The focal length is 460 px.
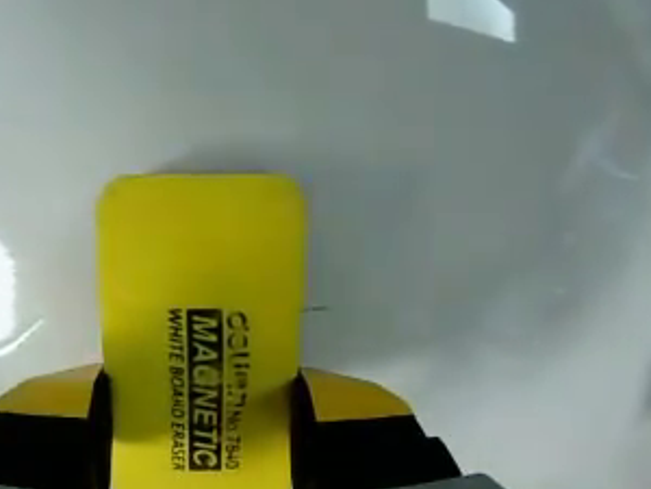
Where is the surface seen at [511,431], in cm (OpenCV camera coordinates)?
(8.2, 7.9, 17.2)

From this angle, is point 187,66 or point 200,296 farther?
point 187,66

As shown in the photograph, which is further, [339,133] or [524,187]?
[524,187]

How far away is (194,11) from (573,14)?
6.13 inches

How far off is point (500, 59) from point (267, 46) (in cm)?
8.5

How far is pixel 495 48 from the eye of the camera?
147mm

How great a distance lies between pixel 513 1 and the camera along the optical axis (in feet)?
0.485

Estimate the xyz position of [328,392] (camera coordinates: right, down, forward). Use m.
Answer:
(0.002, 0.032, 0.098)

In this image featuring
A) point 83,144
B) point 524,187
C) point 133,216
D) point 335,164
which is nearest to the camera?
point 133,216

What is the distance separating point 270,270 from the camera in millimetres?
98

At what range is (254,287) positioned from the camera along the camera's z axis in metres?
0.098

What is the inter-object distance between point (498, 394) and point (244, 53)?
0.505 ft

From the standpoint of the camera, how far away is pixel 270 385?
100 millimetres

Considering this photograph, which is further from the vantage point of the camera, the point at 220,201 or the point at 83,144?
the point at 83,144

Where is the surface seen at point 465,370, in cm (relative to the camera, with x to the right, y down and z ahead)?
(5.3, 4.6, 15.9)

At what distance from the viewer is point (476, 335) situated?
158 millimetres

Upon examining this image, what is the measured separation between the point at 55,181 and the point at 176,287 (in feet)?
0.190

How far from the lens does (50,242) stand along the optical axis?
11.7 cm

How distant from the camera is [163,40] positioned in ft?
0.387

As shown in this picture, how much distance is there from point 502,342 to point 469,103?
3.39 inches

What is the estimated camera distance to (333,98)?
134mm

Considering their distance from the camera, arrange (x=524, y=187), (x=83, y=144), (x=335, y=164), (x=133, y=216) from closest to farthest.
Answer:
(x=133, y=216) → (x=83, y=144) → (x=335, y=164) → (x=524, y=187)

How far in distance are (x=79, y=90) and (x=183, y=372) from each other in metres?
0.086
